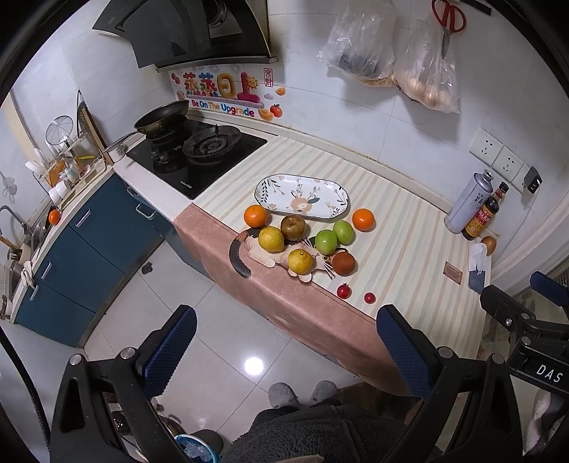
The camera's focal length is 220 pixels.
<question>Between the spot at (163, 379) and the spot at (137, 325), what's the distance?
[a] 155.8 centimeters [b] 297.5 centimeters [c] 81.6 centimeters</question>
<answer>a</answer>
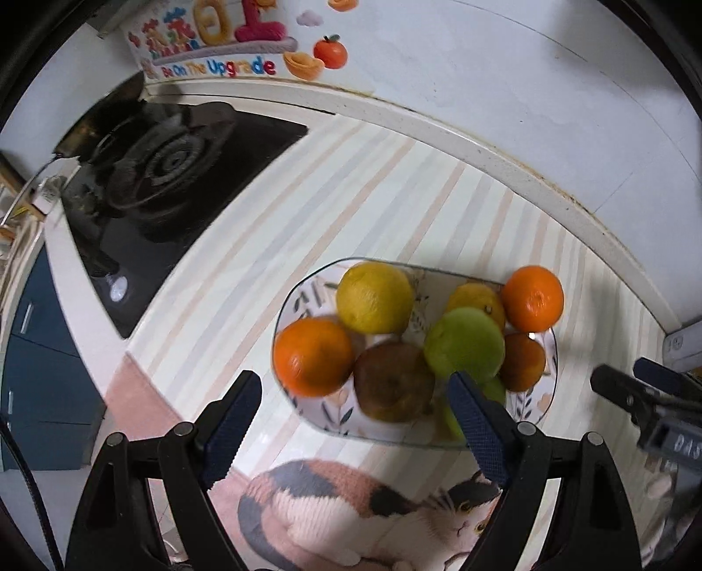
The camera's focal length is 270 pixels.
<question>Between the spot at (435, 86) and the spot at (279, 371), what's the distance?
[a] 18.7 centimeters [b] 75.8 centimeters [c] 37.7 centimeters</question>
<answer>c</answer>
